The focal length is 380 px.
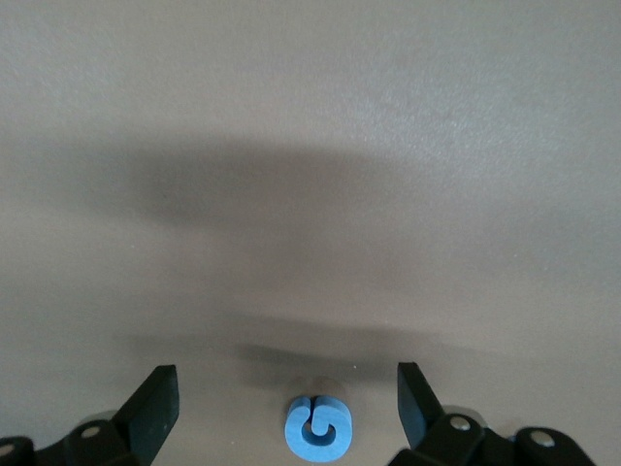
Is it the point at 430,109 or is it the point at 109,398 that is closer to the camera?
the point at 430,109

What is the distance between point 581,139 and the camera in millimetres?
145

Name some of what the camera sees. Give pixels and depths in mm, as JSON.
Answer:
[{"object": "blue letter", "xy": [316, 428], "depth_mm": 169}]

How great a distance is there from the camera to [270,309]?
167mm

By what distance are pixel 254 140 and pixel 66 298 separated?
11.4 cm

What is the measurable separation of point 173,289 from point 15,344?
0.085m

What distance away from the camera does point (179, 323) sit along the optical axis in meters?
0.171

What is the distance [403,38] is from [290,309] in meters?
0.118

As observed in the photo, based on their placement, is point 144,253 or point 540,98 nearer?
point 540,98

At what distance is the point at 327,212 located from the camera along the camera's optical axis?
0.513 feet

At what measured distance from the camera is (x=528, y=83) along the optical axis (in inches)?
5.59

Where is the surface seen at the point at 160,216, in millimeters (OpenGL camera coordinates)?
(-65, 8, -161)

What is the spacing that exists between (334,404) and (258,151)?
11.6 cm

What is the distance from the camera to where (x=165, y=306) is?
0.169 meters

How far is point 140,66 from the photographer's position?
14.8 cm

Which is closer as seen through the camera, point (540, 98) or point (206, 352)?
point (540, 98)

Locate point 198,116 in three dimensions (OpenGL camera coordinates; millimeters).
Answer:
(-46, 48, -151)

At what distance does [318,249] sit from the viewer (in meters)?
0.160
